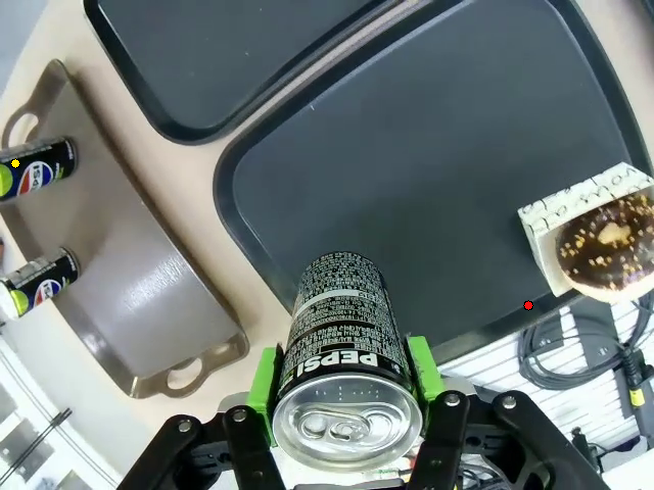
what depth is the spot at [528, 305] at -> approx. 291 mm
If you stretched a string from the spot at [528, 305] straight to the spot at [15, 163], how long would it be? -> approx. 497 mm
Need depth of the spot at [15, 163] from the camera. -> approx. 259 mm
